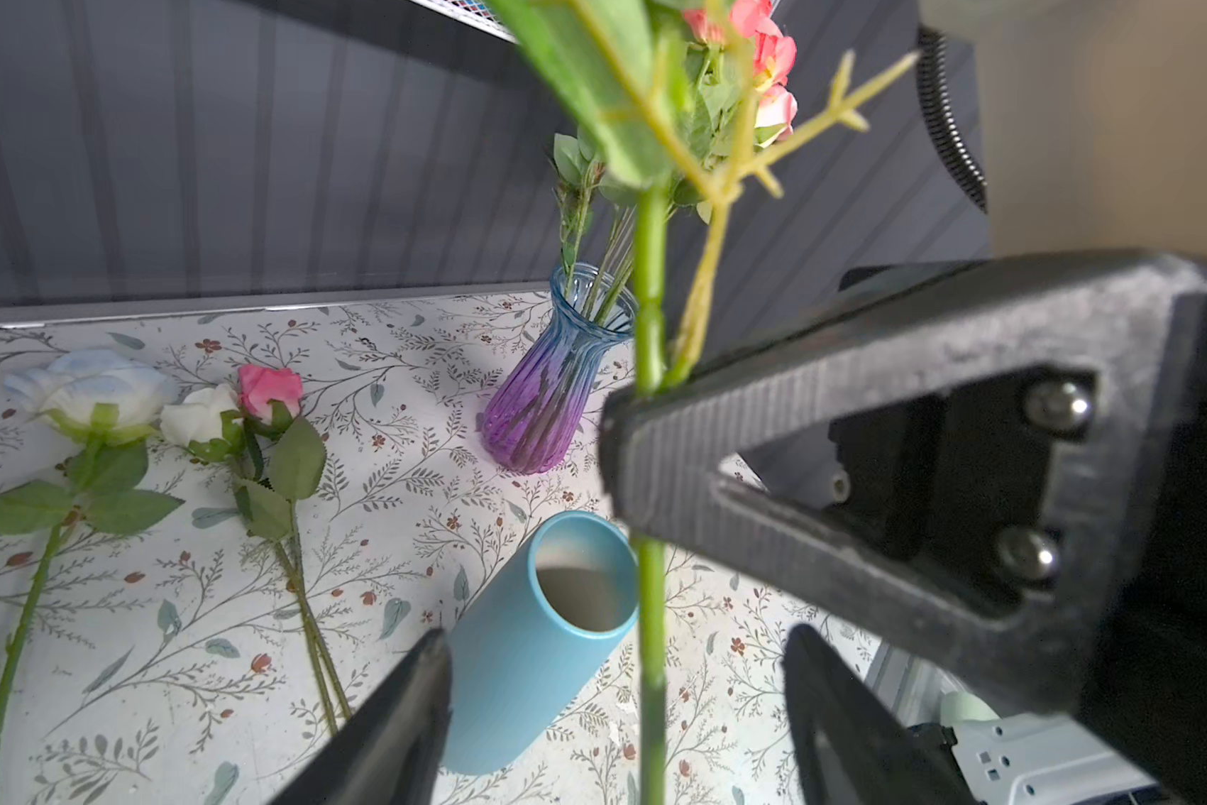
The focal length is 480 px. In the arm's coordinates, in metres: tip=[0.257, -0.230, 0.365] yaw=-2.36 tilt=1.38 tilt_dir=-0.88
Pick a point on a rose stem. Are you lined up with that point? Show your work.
Rose stem: at (647, 383)
Spot straight below the gripper: (613, 656)
Gap right in the image ~ -0.019 m, ignoring height (the point only appears right of the landing spot because of the viewpoint)
Gap up in the image ~ 0.015 m
Image right, in the arm's axes = (cos(yaw), sin(yaw)) = (cos(-2.36), sin(-2.36)) = (-0.710, -0.704)
Image up, in the arm's axes = (-sin(yaw), cos(yaw)) = (0.704, -0.710)
Move = gap right * image right + gap up * image up = -0.019 * (-0.710, -0.704) + 0.015 * (0.704, -0.710) = (0.024, 0.003) m
New position = tip + move = (0.257, -0.230) + (0.024, 0.003) = (0.281, -0.227) m
Distance to move = sqrt(0.024**2 + 0.003**2) = 0.024 m
Lined up (within 0.02 m)? 0.024 >= 0.02, so no
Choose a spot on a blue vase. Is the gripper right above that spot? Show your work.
Blue vase: at (548, 620)
Spot straight below the gripper: (613, 656)
Gap right in the image ~ 0.032 m, ignoring height (the point only appears left of the landing spot because of the viewpoint)
Gap up in the image ~ 0.076 m
Image right, in the arm's axes = (cos(yaw), sin(yaw)) = (cos(-2.36), sin(-2.36)) = (-0.710, -0.704)
Image up, in the arm's axes = (-sin(yaw), cos(yaw)) = (0.704, -0.710)
Move = gap right * image right + gap up * image up = 0.032 * (-0.710, -0.704) + 0.076 * (0.704, -0.710) = (0.031, -0.076) m
New position = tip + move = (0.257, -0.230) + (0.031, -0.076) = (0.288, -0.306) m
Distance to move = sqrt(0.031**2 + (-0.076)**2) = 0.082 m
Lined up (within 0.02 m)? 0.082 >= 0.02, so no
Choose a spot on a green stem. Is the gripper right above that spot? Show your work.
Green stem: at (56, 531)
Spot straight below the gripper: (613, 656)
Gap right in the image ~ -0.257 m
Gap up in the image ~ 0.152 m
Image right, in the arm's axes = (cos(yaw), sin(yaw)) = (cos(-2.36), sin(-2.36)) = (-0.710, -0.704)
Image up, in the arm's axes = (-sin(yaw), cos(yaw)) = (0.704, -0.710)
Move = gap right * image right + gap up * image up = -0.257 * (-0.710, -0.704) + 0.152 * (0.704, -0.710) = (0.289, 0.073) m
New position = tip + move = (0.257, -0.230) + (0.289, 0.073) = (0.546, -0.157) m
Distance to move = sqrt(0.289**2 + 0.073**2) = 0.298 m
Lined up (within 0.02 m)? 0.298 >= 0.02, so no
